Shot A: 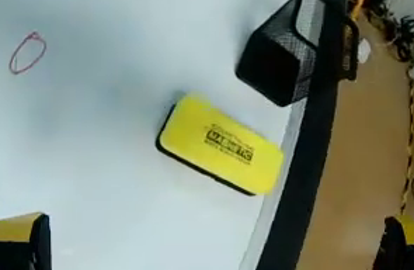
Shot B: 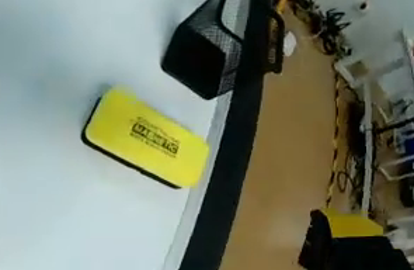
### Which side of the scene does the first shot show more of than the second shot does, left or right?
left

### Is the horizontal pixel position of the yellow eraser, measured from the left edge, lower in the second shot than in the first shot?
yes

